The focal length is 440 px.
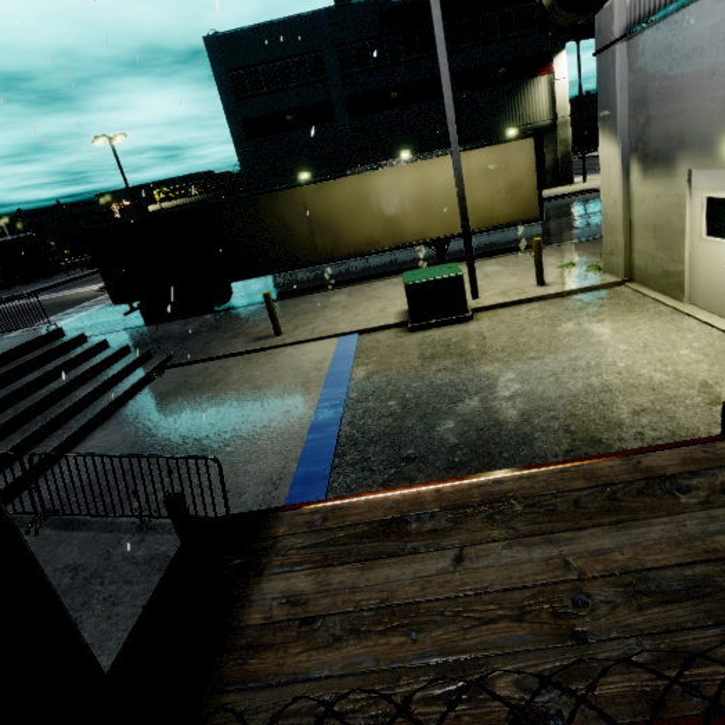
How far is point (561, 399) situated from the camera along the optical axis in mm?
6271

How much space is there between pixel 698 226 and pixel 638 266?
85.5 inches

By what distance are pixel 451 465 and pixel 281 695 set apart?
4358 mm

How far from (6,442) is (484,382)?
822 centimetres

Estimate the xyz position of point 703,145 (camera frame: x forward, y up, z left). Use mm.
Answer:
(6691, 3553, -5595)

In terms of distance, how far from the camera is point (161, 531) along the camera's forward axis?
209 inches

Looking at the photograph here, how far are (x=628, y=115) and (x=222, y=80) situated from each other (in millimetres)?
31548

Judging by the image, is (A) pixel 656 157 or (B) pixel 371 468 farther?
(A) pixel 656 157

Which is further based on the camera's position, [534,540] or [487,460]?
[487,460]

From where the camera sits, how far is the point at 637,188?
889cm

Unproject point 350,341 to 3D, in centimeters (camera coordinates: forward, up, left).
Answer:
(1047, 53, 25)

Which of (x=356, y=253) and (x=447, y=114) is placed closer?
(x=447, y=114)

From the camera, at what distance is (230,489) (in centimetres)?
610

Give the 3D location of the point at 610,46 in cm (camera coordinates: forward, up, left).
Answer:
(828, 643, -505)

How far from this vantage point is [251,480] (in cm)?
616

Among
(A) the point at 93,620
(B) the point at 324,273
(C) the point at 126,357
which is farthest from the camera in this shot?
(B) the point at 324,273

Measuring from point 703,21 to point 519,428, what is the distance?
6.83 meters

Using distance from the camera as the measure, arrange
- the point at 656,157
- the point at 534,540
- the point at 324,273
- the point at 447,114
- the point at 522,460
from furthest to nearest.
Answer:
the point at 324,273, the point at 447,114, the point at 656,157, the point at 522,460, the point at 534,540

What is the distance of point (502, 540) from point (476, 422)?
4696 mm

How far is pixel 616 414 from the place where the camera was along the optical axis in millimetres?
5648

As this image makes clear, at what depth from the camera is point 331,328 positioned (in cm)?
1138

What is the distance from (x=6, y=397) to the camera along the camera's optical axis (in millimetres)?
8990

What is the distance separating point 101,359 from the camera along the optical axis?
10994 millimetres
